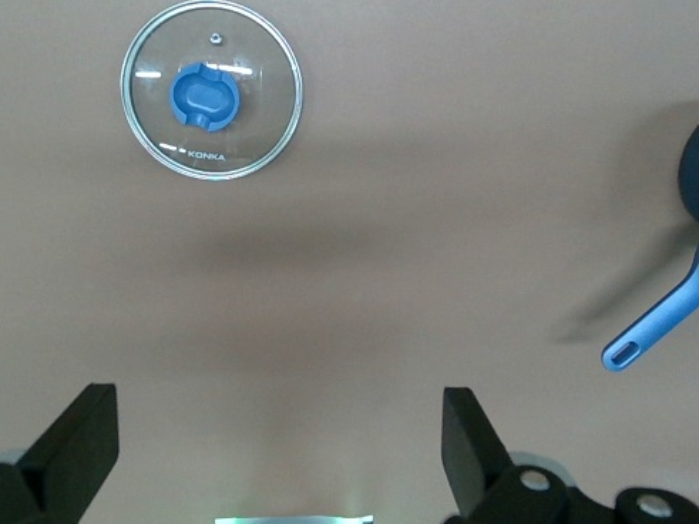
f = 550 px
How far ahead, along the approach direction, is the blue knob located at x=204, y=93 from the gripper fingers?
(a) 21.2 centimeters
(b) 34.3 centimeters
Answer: b
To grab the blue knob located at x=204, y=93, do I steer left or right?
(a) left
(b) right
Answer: a
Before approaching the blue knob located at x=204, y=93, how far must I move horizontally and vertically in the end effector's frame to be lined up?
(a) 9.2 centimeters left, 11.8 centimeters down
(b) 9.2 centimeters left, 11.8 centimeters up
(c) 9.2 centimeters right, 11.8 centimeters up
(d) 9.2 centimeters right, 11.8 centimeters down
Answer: b
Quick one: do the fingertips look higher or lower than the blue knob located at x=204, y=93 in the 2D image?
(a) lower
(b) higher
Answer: a
